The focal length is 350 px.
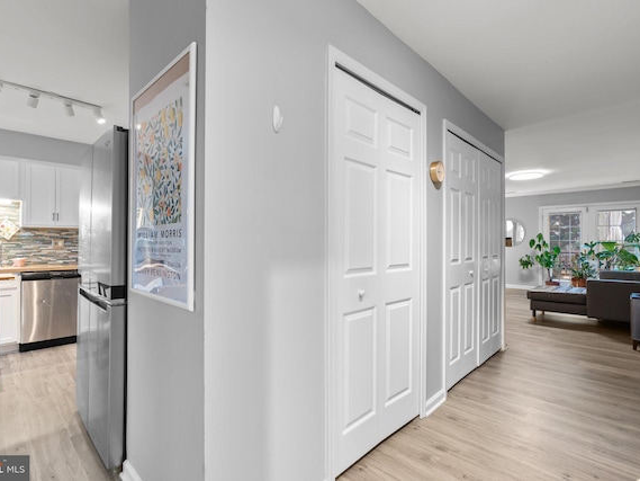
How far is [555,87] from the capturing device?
9.80 ft

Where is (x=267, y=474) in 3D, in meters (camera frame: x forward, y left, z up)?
(1.42, 0.21, -0.94)

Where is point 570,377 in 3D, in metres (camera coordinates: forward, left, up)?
(3.19, -2.22, -1.22)

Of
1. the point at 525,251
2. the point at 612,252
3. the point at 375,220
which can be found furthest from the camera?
the point at 525,251

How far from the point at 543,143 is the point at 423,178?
323cm

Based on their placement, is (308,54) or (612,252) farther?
(612,252)

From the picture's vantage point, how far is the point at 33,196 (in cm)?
413

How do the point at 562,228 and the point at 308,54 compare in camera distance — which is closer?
the point at 308,54

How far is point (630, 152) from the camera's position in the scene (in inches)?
201

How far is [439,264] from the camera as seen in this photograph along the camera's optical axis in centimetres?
265

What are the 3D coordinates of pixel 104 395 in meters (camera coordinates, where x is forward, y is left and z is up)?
(1.82, 1.13, -0.81)

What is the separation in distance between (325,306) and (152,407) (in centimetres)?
88

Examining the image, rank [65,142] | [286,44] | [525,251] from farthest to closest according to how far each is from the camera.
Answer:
[525,251]
[65,142]
[286,44]

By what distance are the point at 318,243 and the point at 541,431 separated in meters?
1.94

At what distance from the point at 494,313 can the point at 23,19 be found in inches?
177

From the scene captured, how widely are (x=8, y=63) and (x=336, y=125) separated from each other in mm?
2557

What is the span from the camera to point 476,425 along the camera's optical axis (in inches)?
91.9

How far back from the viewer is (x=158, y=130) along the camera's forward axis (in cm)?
150

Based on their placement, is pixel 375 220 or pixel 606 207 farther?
pixel 606 207

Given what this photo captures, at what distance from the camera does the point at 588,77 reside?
9.23 feet

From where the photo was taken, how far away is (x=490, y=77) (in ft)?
9.16

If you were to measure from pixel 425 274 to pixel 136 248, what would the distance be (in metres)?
1.79

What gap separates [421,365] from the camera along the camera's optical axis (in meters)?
2.39
